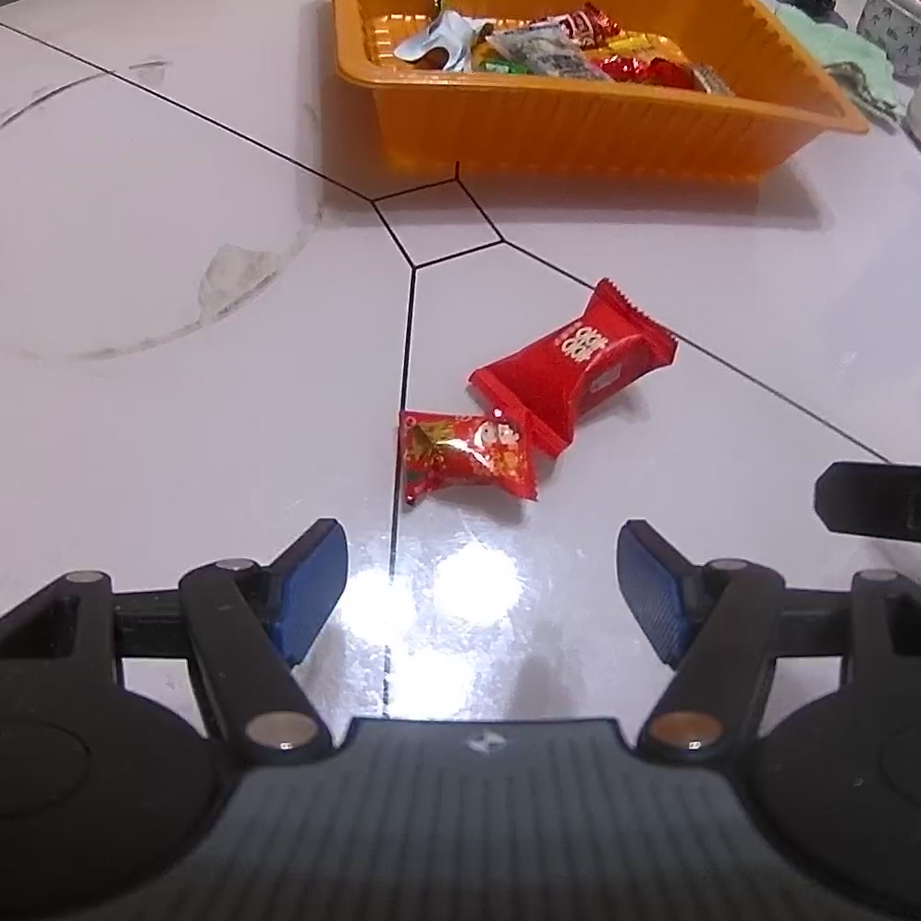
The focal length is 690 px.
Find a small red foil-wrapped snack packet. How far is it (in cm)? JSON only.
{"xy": [444, 449], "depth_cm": 22.3}
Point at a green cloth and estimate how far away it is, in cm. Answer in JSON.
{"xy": [854, 61], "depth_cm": 44.5}
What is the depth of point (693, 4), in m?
0.433
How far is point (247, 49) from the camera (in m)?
0.371
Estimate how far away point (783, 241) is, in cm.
35.0
